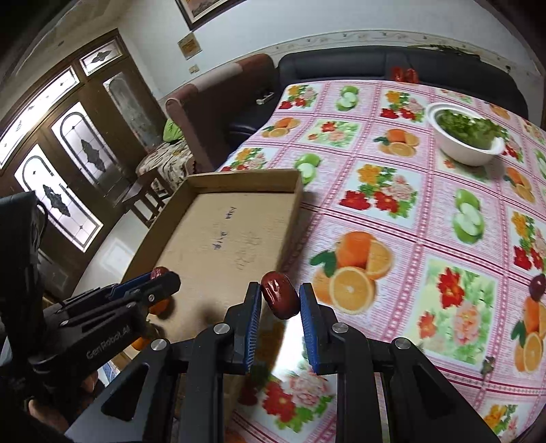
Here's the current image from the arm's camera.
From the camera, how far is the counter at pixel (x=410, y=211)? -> about 21.0 centimeters
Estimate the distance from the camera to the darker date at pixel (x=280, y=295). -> about 11.5 centimeters
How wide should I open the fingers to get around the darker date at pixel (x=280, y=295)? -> about 1.8 centimeters
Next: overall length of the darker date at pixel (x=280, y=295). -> about 3.0 centimeters
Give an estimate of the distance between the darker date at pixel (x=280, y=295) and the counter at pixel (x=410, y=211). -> about 19.0 centimeters
